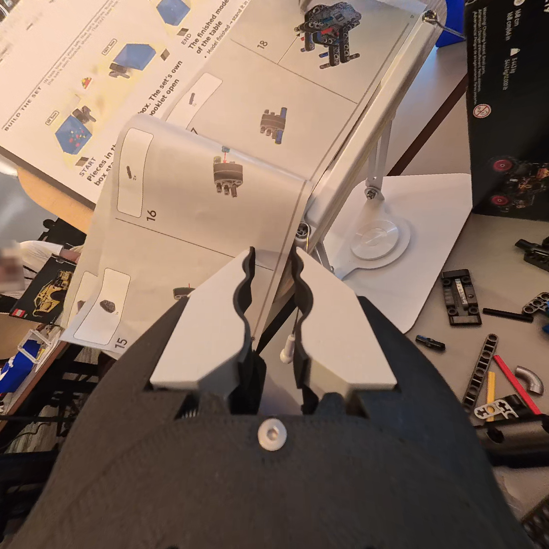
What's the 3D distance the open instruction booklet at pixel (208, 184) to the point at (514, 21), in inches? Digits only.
7.7
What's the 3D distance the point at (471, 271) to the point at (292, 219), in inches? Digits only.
8.5
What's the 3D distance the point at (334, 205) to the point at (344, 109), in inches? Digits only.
3.0
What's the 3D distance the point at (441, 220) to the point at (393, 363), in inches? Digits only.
11.0
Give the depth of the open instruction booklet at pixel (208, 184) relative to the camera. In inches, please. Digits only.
5.6
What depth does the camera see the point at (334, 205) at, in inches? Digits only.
6.1
